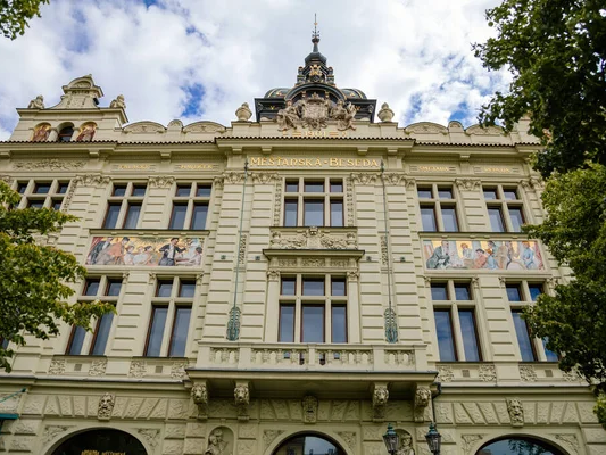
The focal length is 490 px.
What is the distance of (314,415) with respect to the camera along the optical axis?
576 inches

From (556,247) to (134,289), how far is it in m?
14.0

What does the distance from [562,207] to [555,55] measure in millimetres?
5830

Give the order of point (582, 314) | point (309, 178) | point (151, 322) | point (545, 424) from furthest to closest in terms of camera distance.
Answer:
point (309, 178), point (151, 322), point (545, 424), point (582, 314)

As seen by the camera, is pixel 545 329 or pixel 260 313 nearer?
pixel 545 329

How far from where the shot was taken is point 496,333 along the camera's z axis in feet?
54.0

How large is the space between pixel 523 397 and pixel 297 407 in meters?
7.09

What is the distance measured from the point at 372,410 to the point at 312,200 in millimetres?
8983

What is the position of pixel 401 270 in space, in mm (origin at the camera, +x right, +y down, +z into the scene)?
(3636, 1565, 17806)

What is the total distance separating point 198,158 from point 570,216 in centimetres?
1496

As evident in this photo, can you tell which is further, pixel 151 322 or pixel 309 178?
pixel 309 178

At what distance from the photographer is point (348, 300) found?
56.1ft

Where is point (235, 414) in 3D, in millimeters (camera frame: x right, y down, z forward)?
(-2024, 5647, 14713)

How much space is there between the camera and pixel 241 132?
2198 cm

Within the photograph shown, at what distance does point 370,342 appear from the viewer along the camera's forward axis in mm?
16015

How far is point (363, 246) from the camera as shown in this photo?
1848 centimetres

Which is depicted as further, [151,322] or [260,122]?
[260,122]

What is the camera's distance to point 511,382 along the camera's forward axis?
1543 centimetres

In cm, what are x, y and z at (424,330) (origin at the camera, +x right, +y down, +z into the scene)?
(420, 355, 1672)

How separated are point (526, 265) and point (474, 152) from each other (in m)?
5.53

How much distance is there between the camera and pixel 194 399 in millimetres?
14395

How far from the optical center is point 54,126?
74.6 feet

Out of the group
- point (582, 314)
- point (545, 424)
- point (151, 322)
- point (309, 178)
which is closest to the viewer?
point (582, 314)
